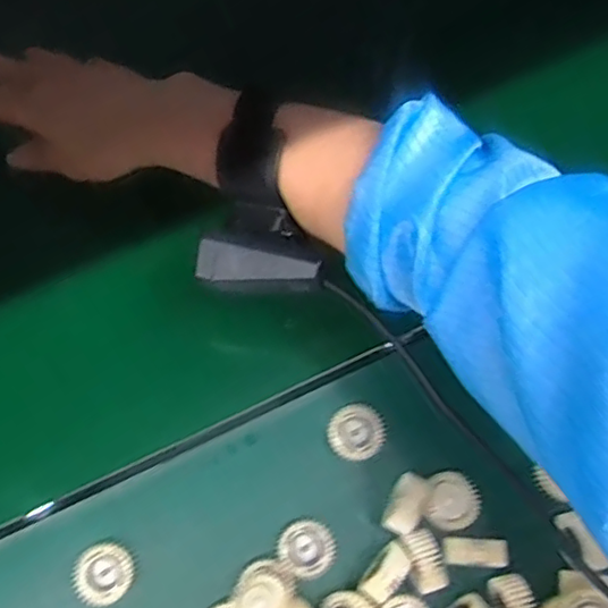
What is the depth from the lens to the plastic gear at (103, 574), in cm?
36.5
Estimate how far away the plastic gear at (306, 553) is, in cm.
37.4
